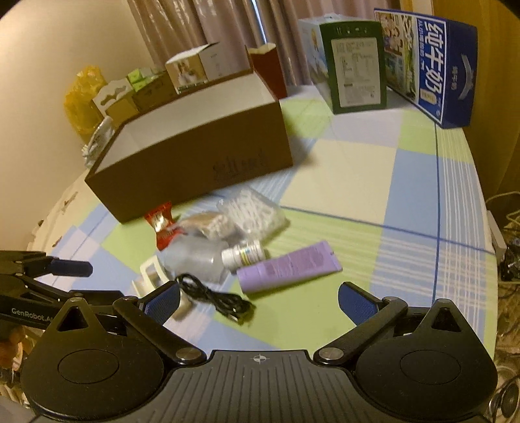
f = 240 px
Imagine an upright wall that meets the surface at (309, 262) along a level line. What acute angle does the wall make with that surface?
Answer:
~73 deg
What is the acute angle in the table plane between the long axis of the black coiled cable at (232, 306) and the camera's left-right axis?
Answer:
~29 deg
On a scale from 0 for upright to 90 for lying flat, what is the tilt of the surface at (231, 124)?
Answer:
~1 deg
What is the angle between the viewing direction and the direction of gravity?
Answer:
~45 deg
